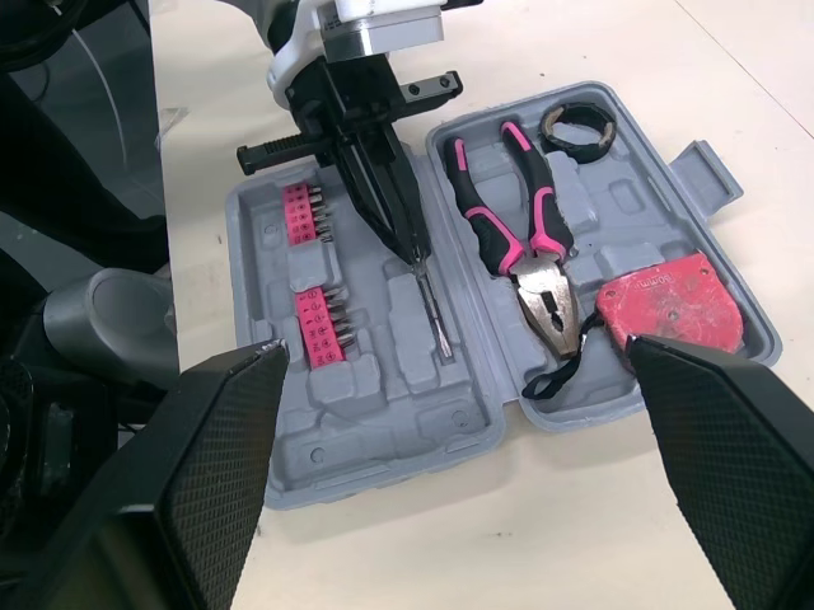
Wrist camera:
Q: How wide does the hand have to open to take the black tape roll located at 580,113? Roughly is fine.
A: It's about 44 mm across.
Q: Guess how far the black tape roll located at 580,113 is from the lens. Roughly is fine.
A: Roughly 312 mm from the viewpoint.
